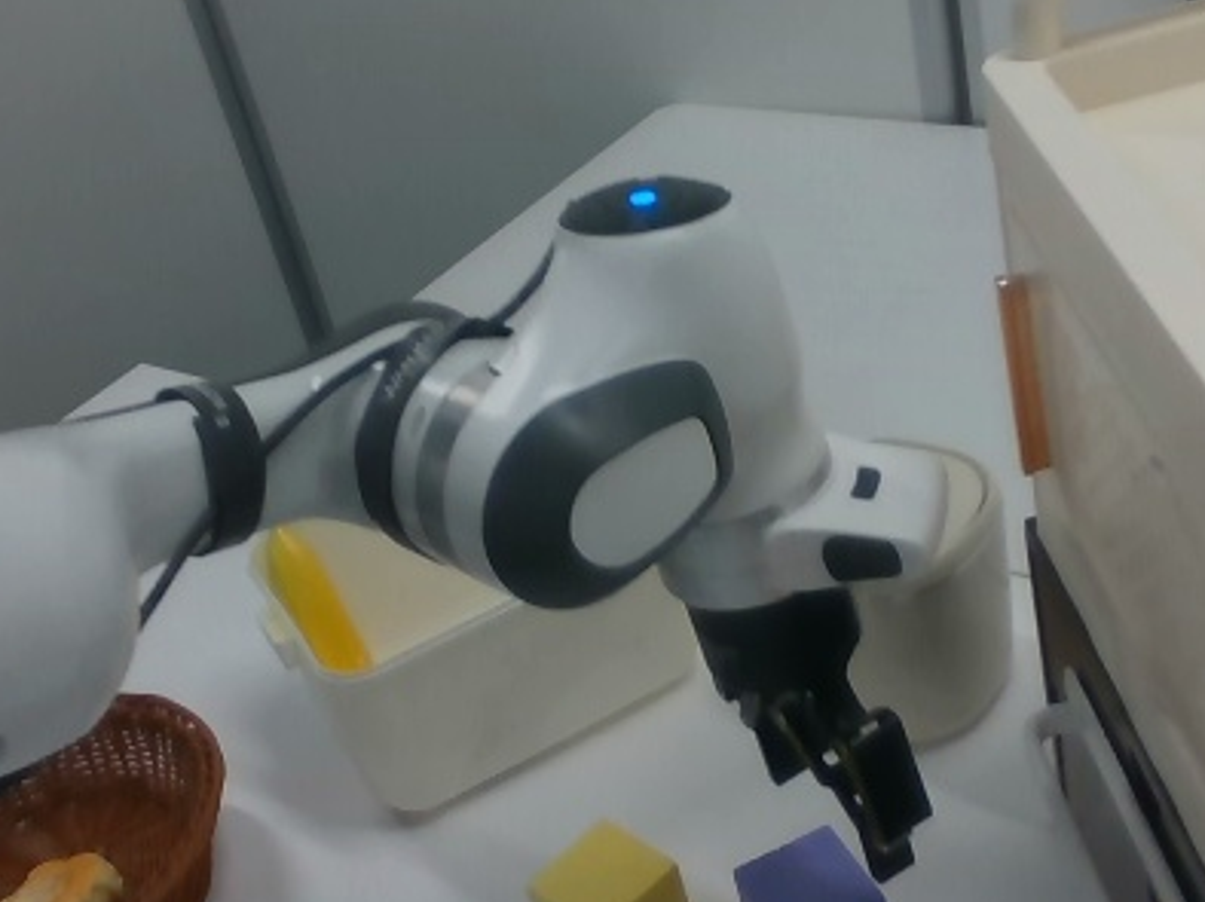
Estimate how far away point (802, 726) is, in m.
0.846
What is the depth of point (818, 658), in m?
0.815
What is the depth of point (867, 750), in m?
0.805
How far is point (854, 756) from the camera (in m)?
0.803
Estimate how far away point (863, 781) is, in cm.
80.9
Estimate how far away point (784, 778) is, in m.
0.945
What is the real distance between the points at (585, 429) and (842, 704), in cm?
22.0
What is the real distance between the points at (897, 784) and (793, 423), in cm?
17.4
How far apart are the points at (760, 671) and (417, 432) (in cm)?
20.0
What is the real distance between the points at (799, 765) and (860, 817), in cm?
10.9
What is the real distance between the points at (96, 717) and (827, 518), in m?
0.313
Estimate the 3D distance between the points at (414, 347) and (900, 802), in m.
0.300
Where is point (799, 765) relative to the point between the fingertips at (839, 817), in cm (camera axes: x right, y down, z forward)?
-1.6, -2.0, 3.6
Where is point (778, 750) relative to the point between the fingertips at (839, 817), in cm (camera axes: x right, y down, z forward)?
-2.8, -2.9, 2.5
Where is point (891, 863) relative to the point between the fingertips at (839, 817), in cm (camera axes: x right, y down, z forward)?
1.7, 1.0, -5.5
